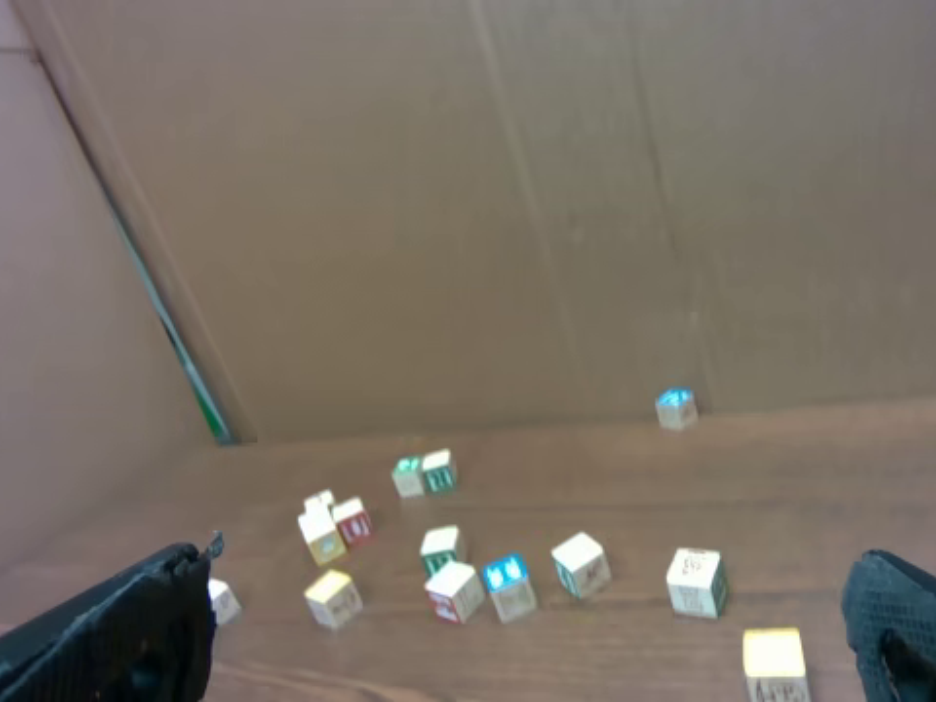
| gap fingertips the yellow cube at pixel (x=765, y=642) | 316 mm. |
